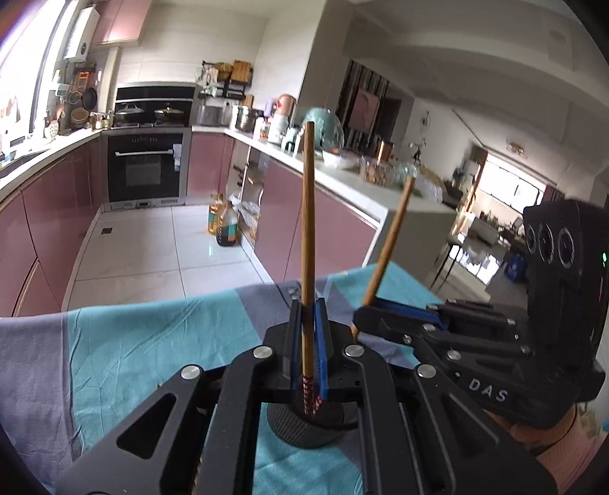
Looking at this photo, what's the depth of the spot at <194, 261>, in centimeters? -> Estimated at 146.1 cm.
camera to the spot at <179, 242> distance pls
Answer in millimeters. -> It's roughly 1595 mm from the lens.
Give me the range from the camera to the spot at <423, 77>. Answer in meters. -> The depth is 2.601 m.
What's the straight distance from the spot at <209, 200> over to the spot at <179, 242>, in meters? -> It's about 0.789 m.
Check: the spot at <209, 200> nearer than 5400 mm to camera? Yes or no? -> Yes
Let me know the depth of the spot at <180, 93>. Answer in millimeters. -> I'd say 1788 mm.
